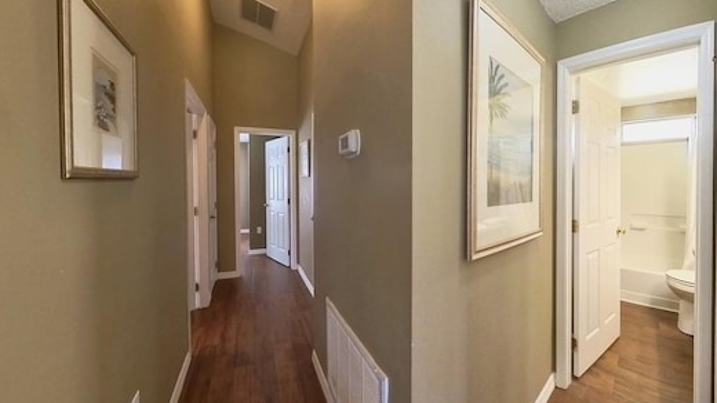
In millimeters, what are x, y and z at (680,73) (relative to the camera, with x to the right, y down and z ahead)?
(2674, -1058, 2428)

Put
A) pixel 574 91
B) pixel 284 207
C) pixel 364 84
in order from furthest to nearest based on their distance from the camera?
pixel 284 207, pixel 574 91, pixel 364 84

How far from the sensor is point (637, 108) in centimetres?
326

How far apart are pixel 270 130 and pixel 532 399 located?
13.5ft

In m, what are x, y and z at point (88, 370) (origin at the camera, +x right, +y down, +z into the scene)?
(-0.79, 0.49, 1.07)

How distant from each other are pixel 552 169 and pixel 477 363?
1255 millimetres

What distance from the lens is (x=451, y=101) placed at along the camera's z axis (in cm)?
108

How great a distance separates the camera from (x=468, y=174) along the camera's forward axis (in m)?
1.13

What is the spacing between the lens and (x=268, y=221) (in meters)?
5.77

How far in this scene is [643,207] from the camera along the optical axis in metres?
3.32

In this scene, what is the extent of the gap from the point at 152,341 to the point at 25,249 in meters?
1.06

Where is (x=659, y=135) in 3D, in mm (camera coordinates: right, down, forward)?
(3170, -689, 3128)

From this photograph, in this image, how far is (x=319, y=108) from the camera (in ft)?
6.53

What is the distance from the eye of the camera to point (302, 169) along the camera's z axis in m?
4.33

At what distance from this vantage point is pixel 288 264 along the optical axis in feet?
16.5

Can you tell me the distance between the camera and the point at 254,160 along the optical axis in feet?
20.6

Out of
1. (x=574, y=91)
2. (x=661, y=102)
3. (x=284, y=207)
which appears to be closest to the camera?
(x=574, y=91)

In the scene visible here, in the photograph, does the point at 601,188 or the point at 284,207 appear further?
the point at 284,207

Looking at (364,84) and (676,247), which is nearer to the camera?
(364,84)

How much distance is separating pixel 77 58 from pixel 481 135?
1.25 meters

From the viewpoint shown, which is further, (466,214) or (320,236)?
(320,236)

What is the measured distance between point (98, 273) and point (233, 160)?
3532 mm

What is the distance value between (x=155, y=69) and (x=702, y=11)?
268cm
